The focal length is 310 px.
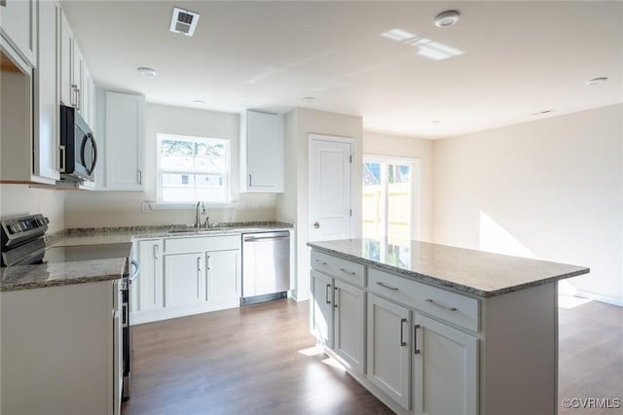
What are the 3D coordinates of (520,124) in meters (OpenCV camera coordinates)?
(3.25, -1.29, 4.84)

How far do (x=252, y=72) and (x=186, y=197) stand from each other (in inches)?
80.5

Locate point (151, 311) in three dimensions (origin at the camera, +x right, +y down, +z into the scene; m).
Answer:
(-1.75, 1.14, 3.38)

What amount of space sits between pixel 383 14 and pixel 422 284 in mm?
1684

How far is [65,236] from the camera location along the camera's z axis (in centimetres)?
323

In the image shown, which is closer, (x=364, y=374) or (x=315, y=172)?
(x=364, y=374)

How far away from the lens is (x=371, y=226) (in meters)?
5.83

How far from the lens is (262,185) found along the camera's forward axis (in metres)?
4.23

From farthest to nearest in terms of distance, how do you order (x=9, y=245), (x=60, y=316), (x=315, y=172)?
(x=315, y=172)
(x=9, y=245)
(x=60, y=316)

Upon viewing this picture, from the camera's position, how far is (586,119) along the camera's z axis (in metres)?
4.12

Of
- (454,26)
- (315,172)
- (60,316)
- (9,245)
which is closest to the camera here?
(60,316)

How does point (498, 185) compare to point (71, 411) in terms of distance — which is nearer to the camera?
point (71, 411)

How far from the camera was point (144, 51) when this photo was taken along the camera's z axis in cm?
251

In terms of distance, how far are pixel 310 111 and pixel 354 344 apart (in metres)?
3.02

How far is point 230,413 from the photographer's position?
1.92m

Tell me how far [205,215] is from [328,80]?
2.41 m

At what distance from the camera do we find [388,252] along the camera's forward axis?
2.23 m

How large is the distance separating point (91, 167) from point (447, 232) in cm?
574

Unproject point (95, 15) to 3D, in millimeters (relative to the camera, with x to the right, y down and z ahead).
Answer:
(-1403, -1255, 2021)

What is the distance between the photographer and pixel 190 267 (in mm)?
3557

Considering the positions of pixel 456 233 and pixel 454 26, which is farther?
pixel 456 233

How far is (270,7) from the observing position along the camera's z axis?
192 cm

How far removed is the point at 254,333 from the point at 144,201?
2.21m
